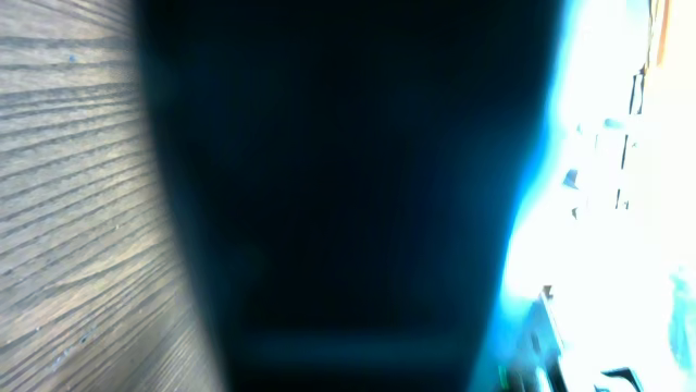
[request] Depth-wise, which is further back, the surface at (x=39, y=66) or the surface at (x=609, y=289)?
A: the surface at (x=39, y=66)
B: the surface at (x=609, y=289)
[reply] B: the surface at (x=609, y=289)
[request] What's the z-distance of the surface at (x=189, y=164) from the camera?
A: 71.4 in
B: 18.9 in
C: 9.7 in
D: 36.7 in
[reply] C: 9.7 in
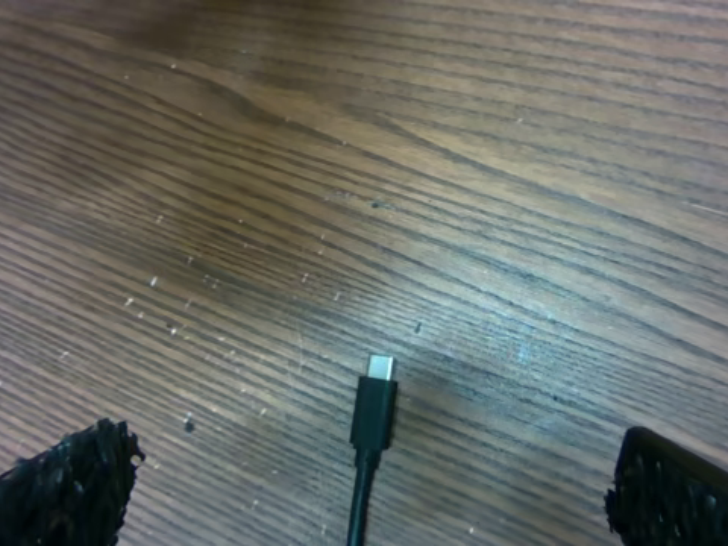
[request] What's the z-distance of the surface at (x=164, y=252) from the camera?
A: 3.8 in
B: 6.9 in
C: 12.4 in
D: 22.4 in
[reply] B: 6.9 in
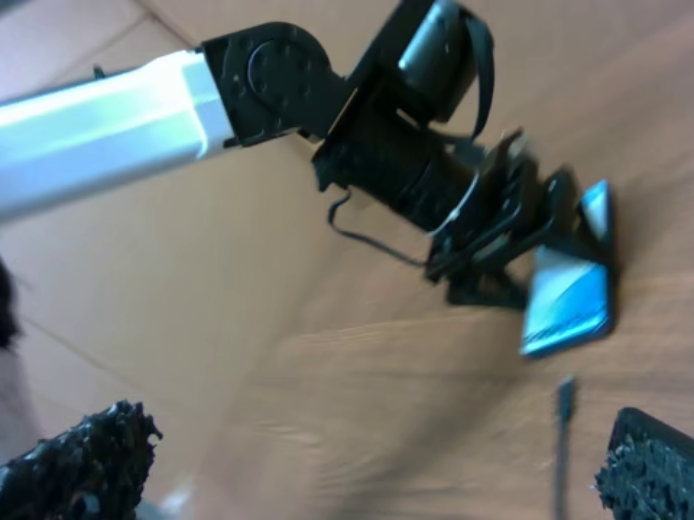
[request] What's the z-distance of the surface at (x=373, y=285) from the camera?
A: 28.4 in
B: 41.8 in
[reply] A: 28.4 in
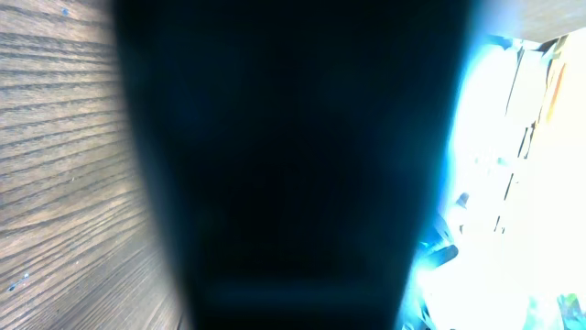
[request] What's the z-distance of the surface at (x=557, y=30) from the camera?
A: 45.5 in
B: 30.5 in
[reply] B: 30.5 in
